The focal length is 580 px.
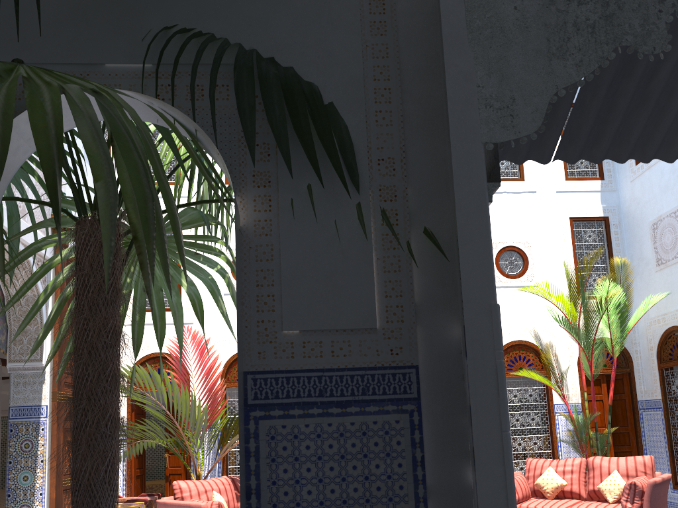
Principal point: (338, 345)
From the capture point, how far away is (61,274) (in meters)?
2.63

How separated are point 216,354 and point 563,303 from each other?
3.69m

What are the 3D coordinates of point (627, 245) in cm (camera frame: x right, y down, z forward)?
(330, -115, 664)

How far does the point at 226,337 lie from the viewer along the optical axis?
618 centimetres

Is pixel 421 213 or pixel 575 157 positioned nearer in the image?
pixel 421 213

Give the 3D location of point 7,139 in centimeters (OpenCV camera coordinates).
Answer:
(-60, -38, 106)

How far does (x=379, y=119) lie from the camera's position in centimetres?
168

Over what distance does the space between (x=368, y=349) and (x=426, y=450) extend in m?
0.31

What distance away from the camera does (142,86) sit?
163 cm

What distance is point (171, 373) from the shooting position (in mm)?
4698

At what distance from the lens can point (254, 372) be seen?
1544 millimetres

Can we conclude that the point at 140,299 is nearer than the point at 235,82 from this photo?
No

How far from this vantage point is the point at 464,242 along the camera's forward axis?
1.34m

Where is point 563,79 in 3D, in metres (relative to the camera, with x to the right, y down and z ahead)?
(0.55, -0.65, 1.42)

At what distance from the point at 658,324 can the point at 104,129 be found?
5.87 m

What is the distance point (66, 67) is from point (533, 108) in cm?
127

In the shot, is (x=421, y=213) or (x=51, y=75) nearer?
(x=51, y=75)

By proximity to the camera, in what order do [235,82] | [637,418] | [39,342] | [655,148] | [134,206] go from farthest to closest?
[637,418]
[39,342]
[655,148]
[235,82]
[134,206]

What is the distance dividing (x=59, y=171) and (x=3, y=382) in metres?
6.24

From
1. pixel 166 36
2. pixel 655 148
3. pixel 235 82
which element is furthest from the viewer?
pixel 655 148

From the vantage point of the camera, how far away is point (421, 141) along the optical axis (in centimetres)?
169

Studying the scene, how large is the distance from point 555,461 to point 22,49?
5.04 m

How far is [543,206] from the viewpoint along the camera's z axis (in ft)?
21.9
